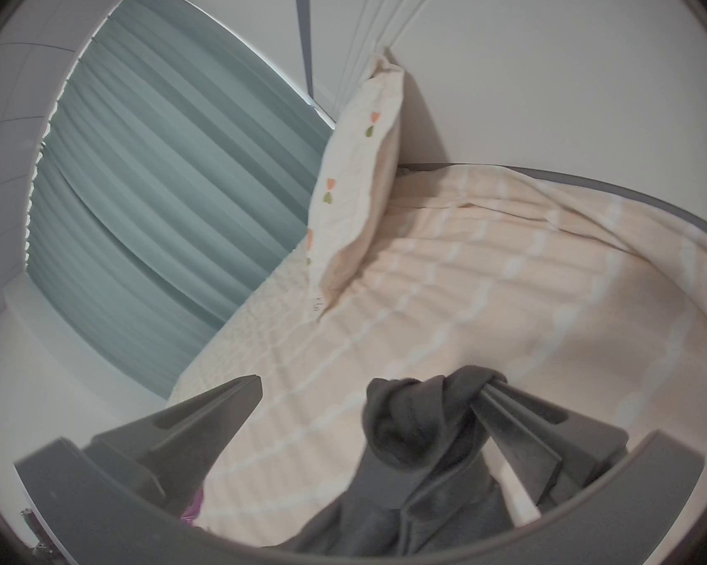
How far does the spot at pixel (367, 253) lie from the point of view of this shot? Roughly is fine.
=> That's 395 millimeters.
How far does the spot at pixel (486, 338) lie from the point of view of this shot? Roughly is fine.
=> That's 161 millimeters.
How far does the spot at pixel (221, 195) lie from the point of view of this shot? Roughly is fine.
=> That's 1108 millimeters.
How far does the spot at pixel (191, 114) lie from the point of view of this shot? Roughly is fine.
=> That's 836 millimeters.
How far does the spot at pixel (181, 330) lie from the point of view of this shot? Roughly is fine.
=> That's 1452 millimeters.
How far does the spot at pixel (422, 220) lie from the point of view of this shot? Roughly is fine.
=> That's 338 millimeters.
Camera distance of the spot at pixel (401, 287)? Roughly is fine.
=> Maybe 281 millimeters.
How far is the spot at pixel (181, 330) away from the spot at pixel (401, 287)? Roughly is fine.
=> Close to 1922 millimeters.
